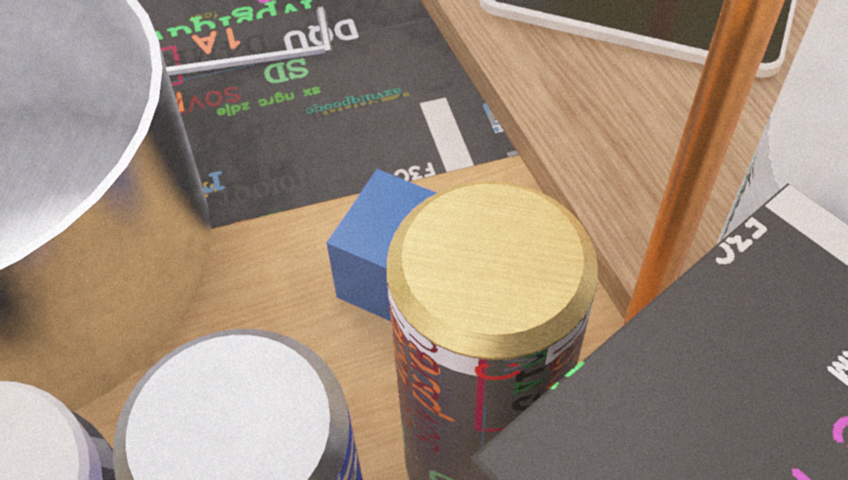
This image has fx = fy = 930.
> How far away from the viewer does the spot at pixel (351, 387) sit, in cm? Tell me briefly.
Around 35.7cm.
> distance camera the can at (482, 316)
In cm, please. Tell me briefly.
Close to 22.0cm.
> please estimate depth for the spot at pixel (556, 291)
In cm, please. Tell me briefly.
The spot at pixel (556, 291) sits about 22.3cm away.
> Compare the depth of the hex key at (263, 57) and the spot at pixel (143, 403). Which is farther? Tell me briefly.
The hex key at (263, 57) is farther.
